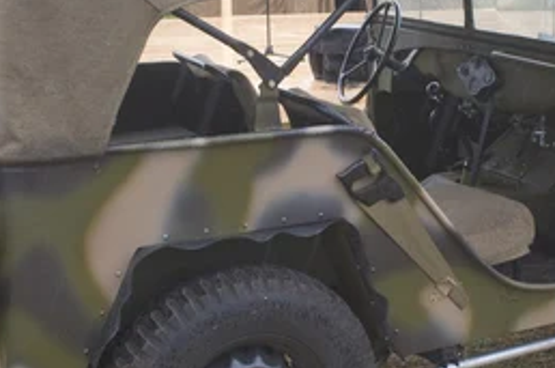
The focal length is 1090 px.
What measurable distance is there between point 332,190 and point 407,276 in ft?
1.11

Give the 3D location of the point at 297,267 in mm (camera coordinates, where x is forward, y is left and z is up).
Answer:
(3013, -57, -231)

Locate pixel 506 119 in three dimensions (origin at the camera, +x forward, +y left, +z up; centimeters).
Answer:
(382, -81, 23)

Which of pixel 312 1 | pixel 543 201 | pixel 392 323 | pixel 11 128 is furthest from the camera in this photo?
pixel 312 1

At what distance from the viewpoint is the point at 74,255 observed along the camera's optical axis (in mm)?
2576

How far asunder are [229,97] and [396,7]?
941mm

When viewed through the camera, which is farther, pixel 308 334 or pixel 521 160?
pixel 521 160

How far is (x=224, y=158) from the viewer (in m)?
2.66

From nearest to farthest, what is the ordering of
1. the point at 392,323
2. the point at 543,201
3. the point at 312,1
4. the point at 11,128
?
the point at 11,128, the point at 392,323, the point at 543,201, the point at 312,1

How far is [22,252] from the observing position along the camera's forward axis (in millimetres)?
2532

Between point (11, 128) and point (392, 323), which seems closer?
point (11, 128)

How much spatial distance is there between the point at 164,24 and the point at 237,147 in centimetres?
975

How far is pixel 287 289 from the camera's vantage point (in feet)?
9.16

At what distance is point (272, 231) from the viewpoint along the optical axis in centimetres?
277

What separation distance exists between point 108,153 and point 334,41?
6.31ft

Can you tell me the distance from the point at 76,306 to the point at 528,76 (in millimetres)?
1736

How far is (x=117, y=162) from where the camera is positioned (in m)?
2.57

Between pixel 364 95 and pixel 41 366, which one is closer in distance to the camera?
pixel 41 366

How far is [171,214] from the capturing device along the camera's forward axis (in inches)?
104

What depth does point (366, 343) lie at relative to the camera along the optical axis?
2909 millimetres

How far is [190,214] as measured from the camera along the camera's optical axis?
2.67 m

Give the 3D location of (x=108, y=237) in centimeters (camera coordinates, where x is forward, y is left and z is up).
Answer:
(260, 39, -13)

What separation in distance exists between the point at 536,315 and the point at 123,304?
1.27 m
